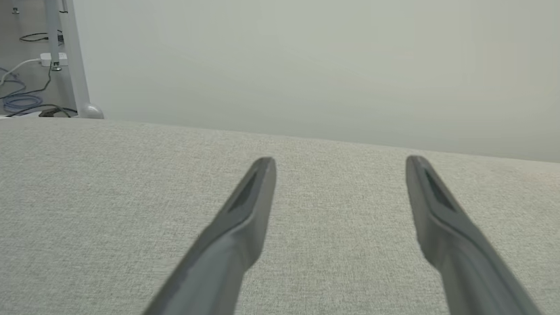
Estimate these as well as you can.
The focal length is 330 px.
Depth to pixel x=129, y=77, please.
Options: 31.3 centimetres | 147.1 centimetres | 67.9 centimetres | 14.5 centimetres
67.9 centimetres
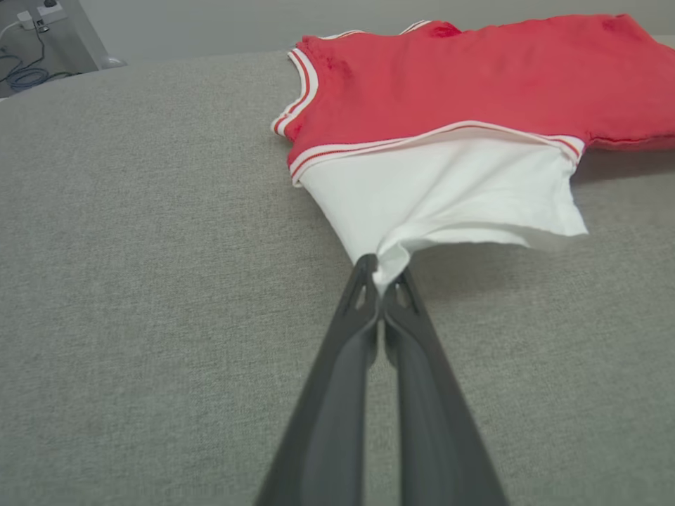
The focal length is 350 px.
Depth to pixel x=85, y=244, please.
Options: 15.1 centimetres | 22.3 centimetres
22.3 centimetres
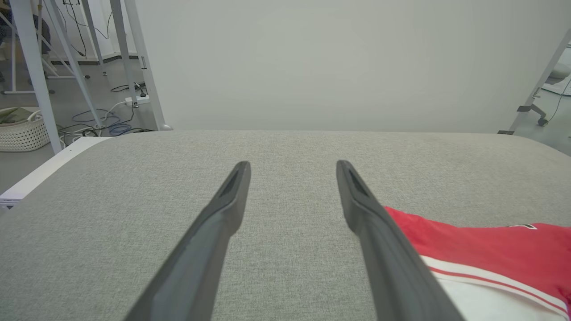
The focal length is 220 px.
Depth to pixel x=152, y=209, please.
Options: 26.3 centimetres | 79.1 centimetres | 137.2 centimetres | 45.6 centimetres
26.3 centimetres
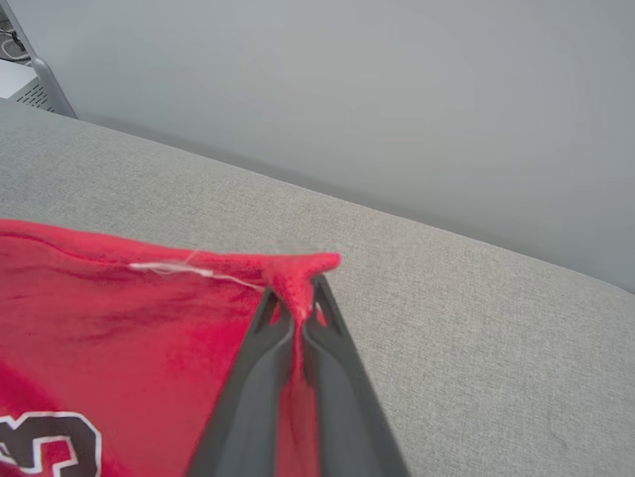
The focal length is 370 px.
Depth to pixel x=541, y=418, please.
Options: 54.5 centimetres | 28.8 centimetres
28.8 centimetres
